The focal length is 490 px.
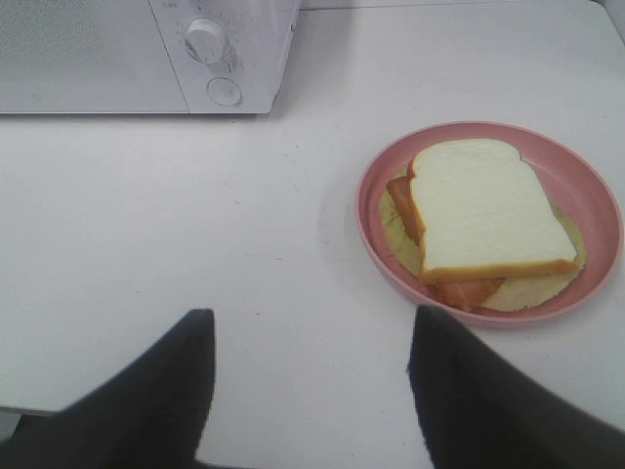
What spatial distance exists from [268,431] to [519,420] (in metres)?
0.30

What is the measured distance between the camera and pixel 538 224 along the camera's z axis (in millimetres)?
364

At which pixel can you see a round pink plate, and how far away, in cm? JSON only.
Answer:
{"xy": [377, 196], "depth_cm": 43.8}

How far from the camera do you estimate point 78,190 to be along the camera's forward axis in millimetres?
507

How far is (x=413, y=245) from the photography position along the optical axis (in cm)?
39.5

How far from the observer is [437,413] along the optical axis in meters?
0.10

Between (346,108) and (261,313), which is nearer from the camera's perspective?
(261,313)

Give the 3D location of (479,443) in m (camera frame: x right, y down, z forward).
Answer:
(0.028, 0.038, 0.082)

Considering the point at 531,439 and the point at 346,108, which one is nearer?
the point at 531,439

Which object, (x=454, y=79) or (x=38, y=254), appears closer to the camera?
(x=38, y=254)

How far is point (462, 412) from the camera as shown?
0.293 feet

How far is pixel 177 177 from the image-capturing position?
50.6 cm

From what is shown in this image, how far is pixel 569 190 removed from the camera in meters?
0.43

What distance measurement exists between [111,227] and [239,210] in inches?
4.87

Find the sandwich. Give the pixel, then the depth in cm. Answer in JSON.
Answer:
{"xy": [488, 210], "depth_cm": 37.7}

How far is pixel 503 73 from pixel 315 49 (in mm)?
230

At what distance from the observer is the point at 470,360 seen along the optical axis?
91 mm

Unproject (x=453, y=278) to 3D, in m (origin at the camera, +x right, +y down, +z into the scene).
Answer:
(0.101, 0.045, 0.354)

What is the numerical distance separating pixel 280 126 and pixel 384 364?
290 mm
